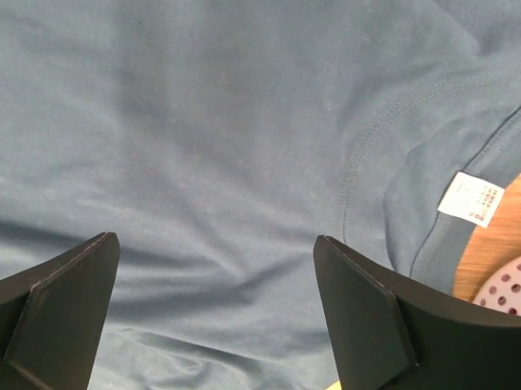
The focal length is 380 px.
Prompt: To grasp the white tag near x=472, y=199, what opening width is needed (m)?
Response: 0.030 m.

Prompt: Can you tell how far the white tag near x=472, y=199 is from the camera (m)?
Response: 0.232 m.

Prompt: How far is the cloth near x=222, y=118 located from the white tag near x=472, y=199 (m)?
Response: 0.164 m.

